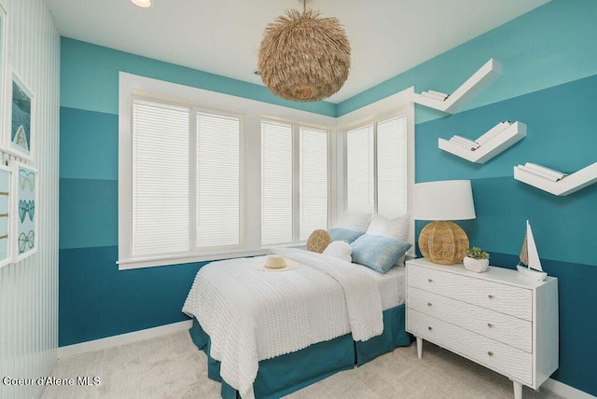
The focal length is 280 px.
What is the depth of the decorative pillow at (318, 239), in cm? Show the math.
Edges: (306, 241), (331, 241)
Physical size ≈ 29.5 cm
Size in pixels = 331 - 306 = 25 px
Depth = focal length * physical size / size in pixels = 280 * 29.5 / 25 = 330.4 cm
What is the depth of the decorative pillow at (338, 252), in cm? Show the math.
Edges: (322, 251), (351, 260)
Physical size ≈ 31.4 cm
Size in pixels = sqrt((351 - 322)^2 + (260 - 251)^2) = 30 px
Depth = focal length * physical size / size in pixels = 280 * 31.4 / 30 = 293.1 cm
